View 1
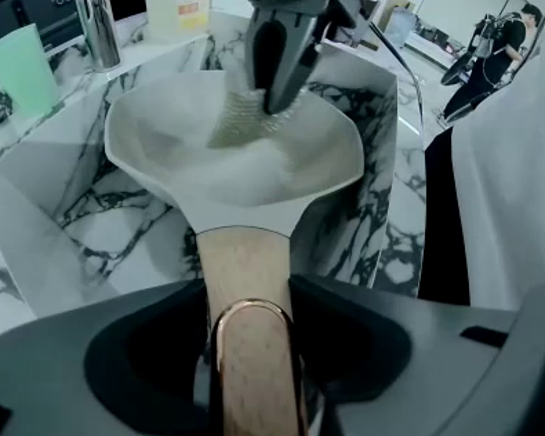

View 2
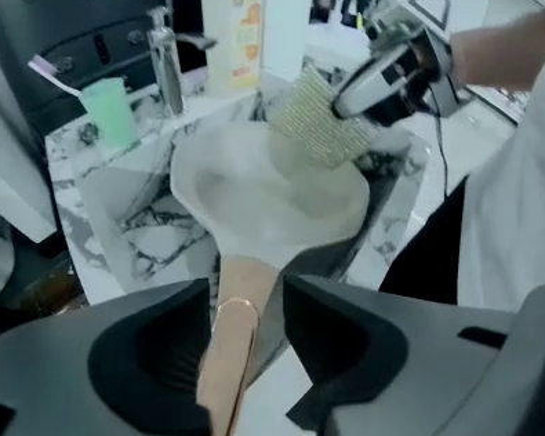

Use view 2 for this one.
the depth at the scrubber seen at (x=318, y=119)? The scrubber seen at (x=318, y=119) sits about 224 mm away.
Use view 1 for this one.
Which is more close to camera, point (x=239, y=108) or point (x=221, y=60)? It looks like point (x=239, y=108) is nearer.
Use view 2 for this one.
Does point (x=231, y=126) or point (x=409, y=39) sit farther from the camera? It would be point (x=231, y=126).
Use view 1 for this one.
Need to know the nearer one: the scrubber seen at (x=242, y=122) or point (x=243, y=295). Point (x=243, y=295).
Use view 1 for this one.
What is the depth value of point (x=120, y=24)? The camera is 184 mm from point (x=120, y=24).
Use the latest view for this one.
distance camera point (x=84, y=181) About 231 mm.
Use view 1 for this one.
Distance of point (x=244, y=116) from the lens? About 201 mm from the camera.
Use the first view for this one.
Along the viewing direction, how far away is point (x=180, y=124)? It's roughly 293 mm from the lens.
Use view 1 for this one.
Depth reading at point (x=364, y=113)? Roughly 307 mm from the viewpoint.
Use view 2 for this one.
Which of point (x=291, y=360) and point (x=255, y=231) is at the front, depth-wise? Point (x=291, y=360) is nearer the lens.
